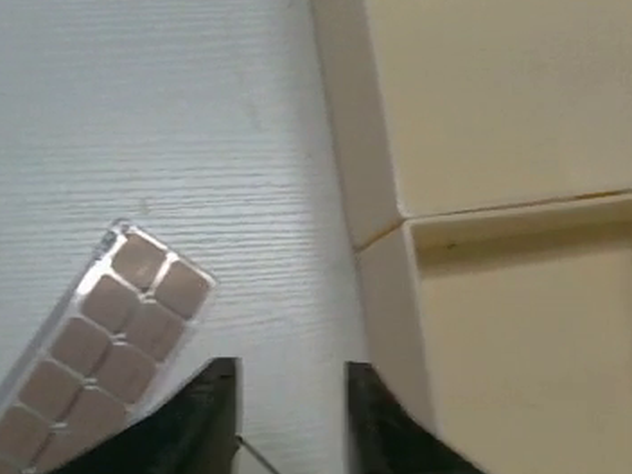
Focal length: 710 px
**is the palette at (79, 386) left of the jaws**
Yes.

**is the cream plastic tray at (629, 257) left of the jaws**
No.

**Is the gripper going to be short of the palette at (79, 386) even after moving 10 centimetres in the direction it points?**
No.

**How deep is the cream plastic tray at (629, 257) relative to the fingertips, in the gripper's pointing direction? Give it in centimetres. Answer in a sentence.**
Looking down the gripper's axis, the fingertips are behind the cream plastic tray at (629, 257) by 15.6 centimetres.

